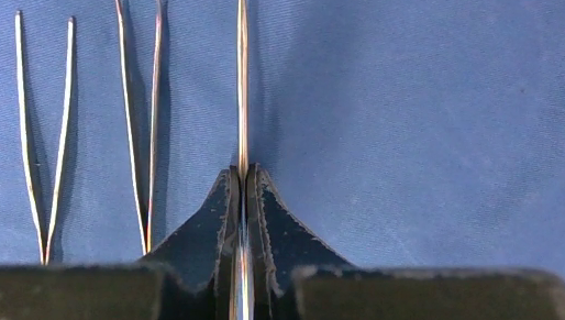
Q1. In this image, is the point at 91,56 over 0.3 metres away from the camera? (yes/no)
A1. No

Q2. What distance is the point at 20,6 from the camera at? Use m.
A2. 0.127

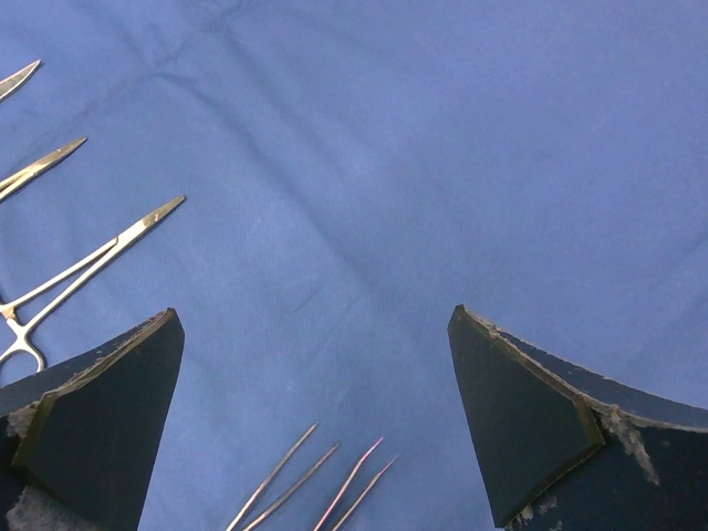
Q3. In this image, is the point at 12,456 over 0.05 metres away from the camera? (yes/no)
A3. Yes

Q4. What distance is the point at 426,166 from the camera at? Use m.
A4. 0.288

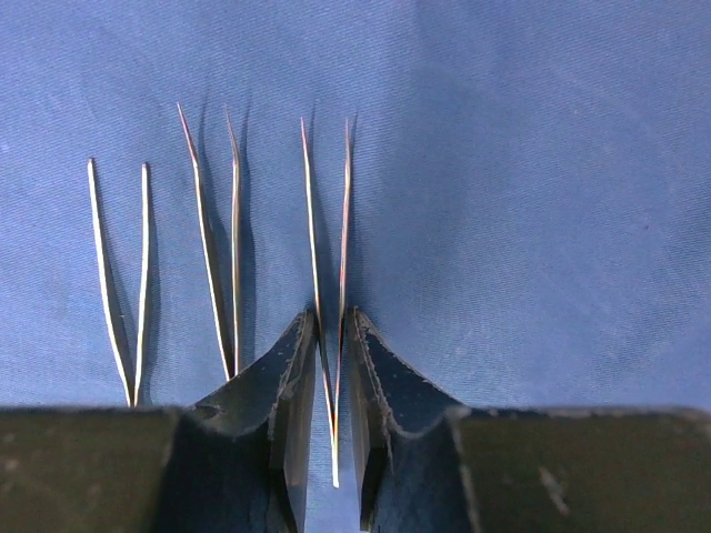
Q5. In this image, is the point at 66,235 over 0.17 metres away from the camera? (yes/no)
A5. No

Q6. What distance is the point at 703,21 from the camera at? Use m.
A6. 0.121

